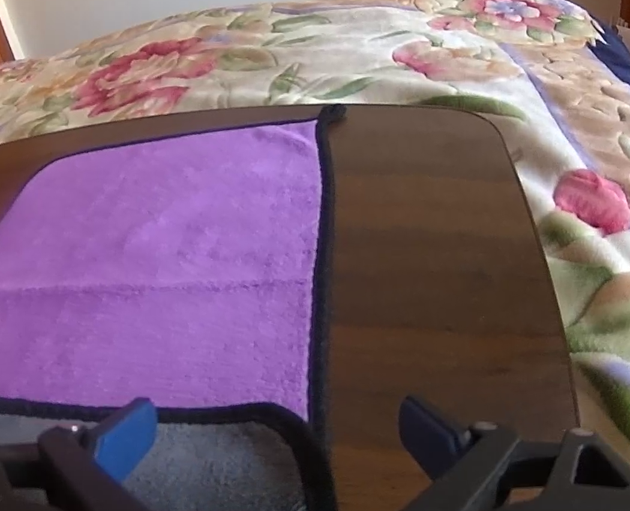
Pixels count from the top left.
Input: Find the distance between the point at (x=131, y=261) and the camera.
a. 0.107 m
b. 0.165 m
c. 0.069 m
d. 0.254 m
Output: d
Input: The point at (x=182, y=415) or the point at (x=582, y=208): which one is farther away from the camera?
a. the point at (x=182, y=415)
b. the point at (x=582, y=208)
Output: b
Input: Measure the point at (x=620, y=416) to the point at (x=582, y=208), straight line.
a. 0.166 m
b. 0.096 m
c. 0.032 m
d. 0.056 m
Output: a
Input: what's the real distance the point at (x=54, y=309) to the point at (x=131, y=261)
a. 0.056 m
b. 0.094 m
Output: a
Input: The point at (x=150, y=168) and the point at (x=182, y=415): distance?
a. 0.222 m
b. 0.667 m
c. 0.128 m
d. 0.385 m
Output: a
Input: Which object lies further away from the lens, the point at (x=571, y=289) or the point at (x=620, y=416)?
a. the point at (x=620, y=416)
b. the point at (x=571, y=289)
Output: b
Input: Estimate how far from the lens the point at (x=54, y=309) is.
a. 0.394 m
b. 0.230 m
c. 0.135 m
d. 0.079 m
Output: b
